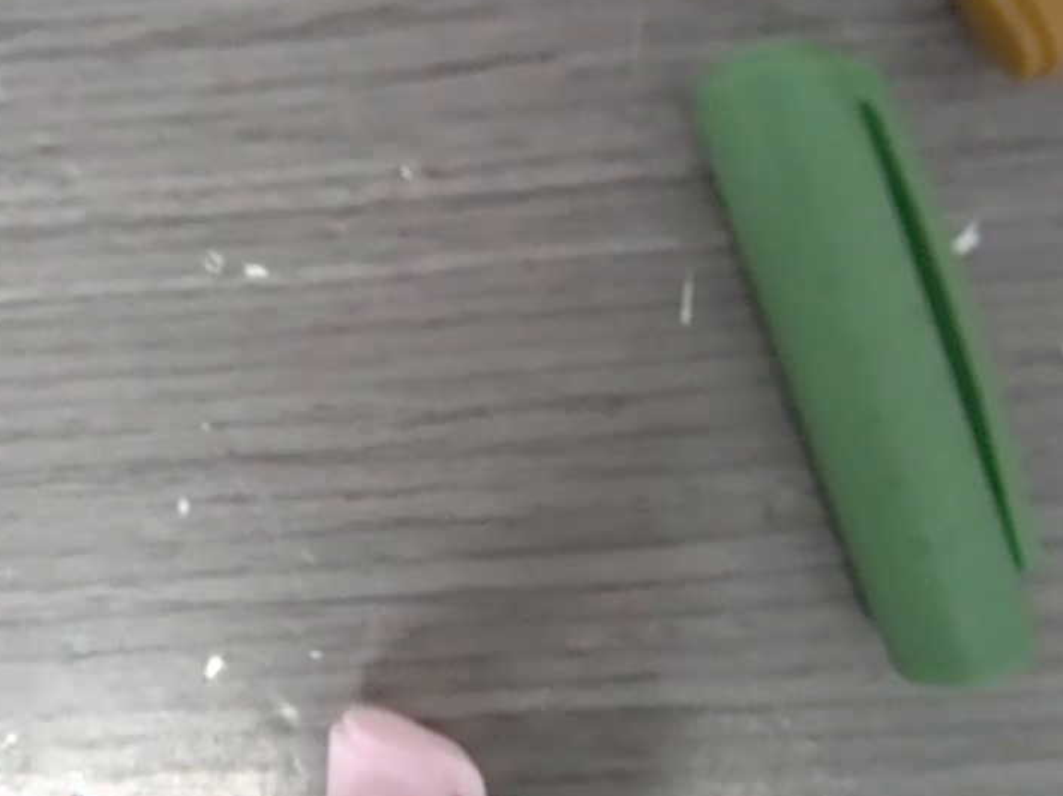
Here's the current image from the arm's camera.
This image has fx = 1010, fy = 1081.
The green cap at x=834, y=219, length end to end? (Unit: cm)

Approximately 5.7 cm.

